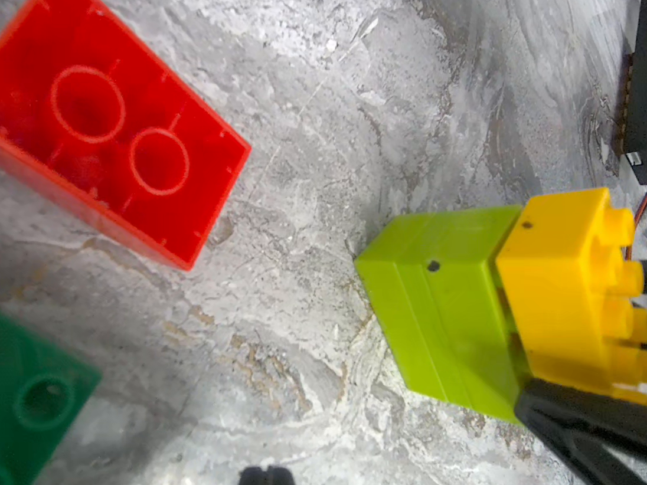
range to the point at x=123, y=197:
8.0 cm
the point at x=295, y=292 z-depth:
13.2 cm
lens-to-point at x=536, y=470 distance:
26.7 cm
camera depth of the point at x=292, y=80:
13.4 cm
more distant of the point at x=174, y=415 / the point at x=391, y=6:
The point at x=391, y=6
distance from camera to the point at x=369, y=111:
16.0 cm
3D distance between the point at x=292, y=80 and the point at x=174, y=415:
10.4 cm
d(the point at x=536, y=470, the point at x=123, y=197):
29.6 cm
